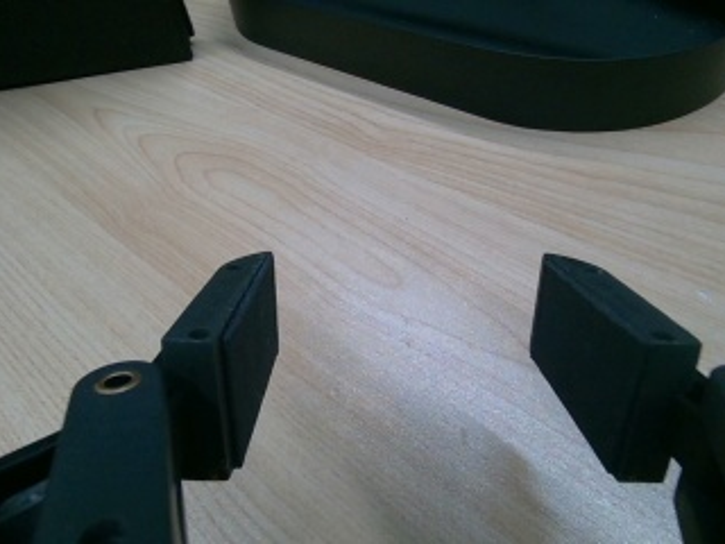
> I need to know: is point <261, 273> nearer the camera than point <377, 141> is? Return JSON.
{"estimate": true}
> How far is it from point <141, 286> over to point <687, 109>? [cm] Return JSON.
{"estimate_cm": 21.8}
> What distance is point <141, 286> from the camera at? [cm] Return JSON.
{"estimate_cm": 16.7}
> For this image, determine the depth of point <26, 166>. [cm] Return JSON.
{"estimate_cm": 22.6}
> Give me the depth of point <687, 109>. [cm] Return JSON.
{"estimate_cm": 19.5}
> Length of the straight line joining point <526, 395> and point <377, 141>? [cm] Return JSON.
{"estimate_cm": 12.5}
